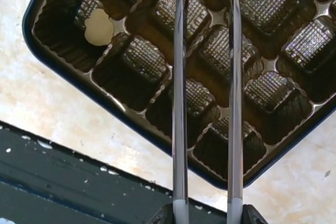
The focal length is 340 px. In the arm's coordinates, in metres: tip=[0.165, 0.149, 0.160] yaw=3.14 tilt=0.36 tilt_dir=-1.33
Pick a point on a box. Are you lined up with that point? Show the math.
Box: pixel (52, 24)
Spot straight below the gripper: (228, 105)
Gap right in the picture ≈ -0.116 m
Gap up in the picture ≈ 0.059 m
Picture right, in the arm's axes = (cos(yaw), sin(yaw)) = (cos(3.14), sin(3.14)) = (-1.000, 0.002)
Picture up, in the arm's axes = (-sin(yaw), cos(yaw)) = (-0.002, -1.000)
Move = gap right · picture right + gap up · picture up = -0.116 · (-1.000, 0.002) + 0.059 · (-0.002, -1.000) = (0.116, -0.059) m
Target = tip + move = (0.165, 0.149) + (0.116, -0.059) = (0.281, 0.090) m
Length of the move = √(0.116² + (-0.059)²) = 0.130 m
Lined up (within 0.02 m)? 0.130 ≥ 0.02, so no
